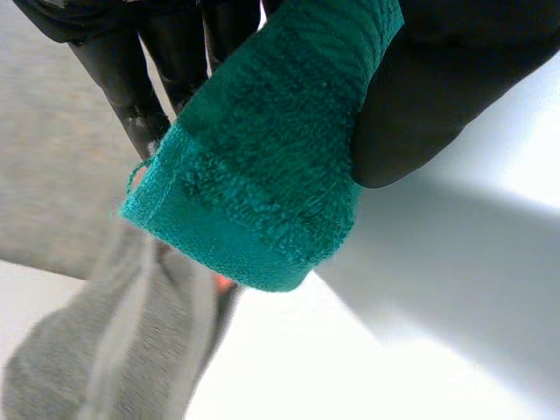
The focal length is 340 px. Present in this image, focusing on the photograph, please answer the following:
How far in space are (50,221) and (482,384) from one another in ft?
2.457

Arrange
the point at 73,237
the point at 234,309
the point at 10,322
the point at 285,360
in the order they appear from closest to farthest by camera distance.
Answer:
the point at 285,360, the point at 234,309, the point at 10,322, the point at 73,237

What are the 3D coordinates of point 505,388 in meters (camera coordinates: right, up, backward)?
(0.115, -0.091, -0.175)

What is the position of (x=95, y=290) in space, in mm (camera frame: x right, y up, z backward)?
(-196, -82, -362)

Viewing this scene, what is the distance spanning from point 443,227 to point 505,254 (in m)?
0.038

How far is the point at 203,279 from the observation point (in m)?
0.328

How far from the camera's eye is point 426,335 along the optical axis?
20.6 centimetres

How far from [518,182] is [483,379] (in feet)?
0.373

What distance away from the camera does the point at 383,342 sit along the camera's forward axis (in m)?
0.221

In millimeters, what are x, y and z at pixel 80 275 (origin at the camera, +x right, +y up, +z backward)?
(-426, -133, -726)

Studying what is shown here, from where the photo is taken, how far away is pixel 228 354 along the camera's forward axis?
31.0cm

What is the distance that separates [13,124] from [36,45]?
0.144 metres

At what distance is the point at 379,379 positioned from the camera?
8.52 inches

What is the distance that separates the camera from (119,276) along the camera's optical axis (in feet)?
1.188

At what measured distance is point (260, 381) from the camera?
273 mm

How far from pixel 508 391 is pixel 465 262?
0.229 feet

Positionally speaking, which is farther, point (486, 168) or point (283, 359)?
point (283, 359)

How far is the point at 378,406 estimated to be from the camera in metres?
0.212

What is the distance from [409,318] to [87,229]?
68.9 cm

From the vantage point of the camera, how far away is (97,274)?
40.0cm

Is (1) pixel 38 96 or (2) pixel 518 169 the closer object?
(2) pixel 518 169

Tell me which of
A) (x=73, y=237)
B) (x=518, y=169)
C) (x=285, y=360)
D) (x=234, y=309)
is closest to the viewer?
(x=518, y=169)

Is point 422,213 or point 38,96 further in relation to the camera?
point 38,96
